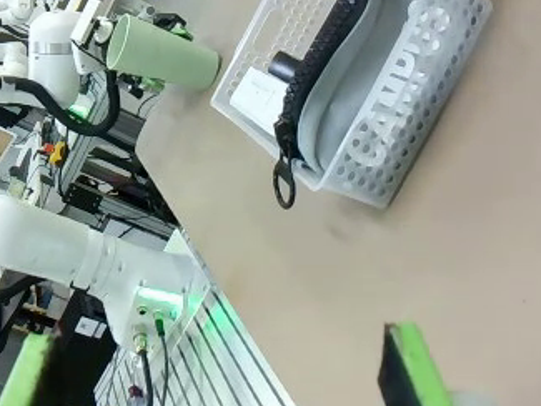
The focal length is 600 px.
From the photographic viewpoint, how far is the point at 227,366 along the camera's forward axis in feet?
2.758

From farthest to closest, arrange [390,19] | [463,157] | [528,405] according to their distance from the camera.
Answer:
[390,19] > [463,157] > [528,405]

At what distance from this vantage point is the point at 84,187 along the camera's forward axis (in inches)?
93.42

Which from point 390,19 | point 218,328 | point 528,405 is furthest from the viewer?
point 218,328

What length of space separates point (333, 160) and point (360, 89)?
72 mm

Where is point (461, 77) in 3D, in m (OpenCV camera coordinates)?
(0.156, -0.098, 0.463)

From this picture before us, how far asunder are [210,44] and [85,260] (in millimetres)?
418

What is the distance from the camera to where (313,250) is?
55.2 centimetres

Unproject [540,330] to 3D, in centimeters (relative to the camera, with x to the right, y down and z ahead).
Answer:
(16.1, 7.7, 33.1)

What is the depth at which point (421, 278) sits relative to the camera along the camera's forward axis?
0.427 metres

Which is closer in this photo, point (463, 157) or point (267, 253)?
point (463, 157)

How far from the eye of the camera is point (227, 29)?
0.951 m

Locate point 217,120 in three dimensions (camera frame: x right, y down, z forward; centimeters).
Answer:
(-7.5, -11.7, 84.8)

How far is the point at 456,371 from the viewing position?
0.371 metres

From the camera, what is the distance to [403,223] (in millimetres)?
465

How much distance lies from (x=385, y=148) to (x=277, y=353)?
20.9cm

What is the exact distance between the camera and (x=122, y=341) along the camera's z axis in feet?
3.300

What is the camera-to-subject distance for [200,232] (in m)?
0.762

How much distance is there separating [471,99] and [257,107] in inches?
8.79

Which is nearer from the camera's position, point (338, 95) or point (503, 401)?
point (503, 401)

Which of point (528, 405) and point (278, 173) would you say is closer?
point (528, 405)

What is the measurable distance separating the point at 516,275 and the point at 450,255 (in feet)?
0.203
